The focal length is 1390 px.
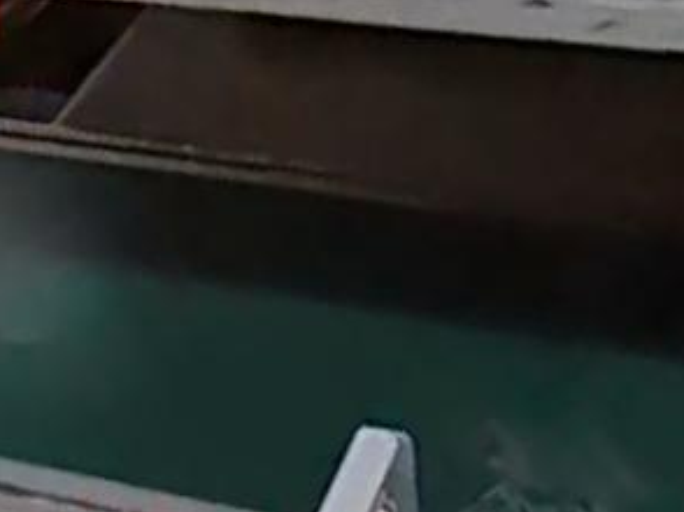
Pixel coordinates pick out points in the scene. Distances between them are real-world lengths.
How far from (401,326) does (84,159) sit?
337 mm

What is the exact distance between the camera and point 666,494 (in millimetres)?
801

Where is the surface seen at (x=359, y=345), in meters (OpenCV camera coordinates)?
(0.011, 0.059, 0.937)

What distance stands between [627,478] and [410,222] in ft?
1.014

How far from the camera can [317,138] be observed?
1.156 metres

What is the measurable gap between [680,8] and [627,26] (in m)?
0.023

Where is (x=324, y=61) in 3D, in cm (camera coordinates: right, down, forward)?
(-1.4, -15.9, 113.3)

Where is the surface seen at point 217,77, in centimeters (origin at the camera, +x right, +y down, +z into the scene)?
(-10.4, -14.9, 115.6)

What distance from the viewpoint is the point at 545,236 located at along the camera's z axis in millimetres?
1047

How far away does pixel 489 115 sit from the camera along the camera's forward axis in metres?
1.123

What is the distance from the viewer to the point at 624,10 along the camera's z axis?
53.5cm

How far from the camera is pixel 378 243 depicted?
107.0cm

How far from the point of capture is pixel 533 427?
0.873 m

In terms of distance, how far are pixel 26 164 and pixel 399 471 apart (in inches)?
27.90

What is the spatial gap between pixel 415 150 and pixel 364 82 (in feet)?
0.229

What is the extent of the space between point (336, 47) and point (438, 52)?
0.277 feet

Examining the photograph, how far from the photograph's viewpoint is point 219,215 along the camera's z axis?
1080mm

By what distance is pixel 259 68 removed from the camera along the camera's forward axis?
1149mm
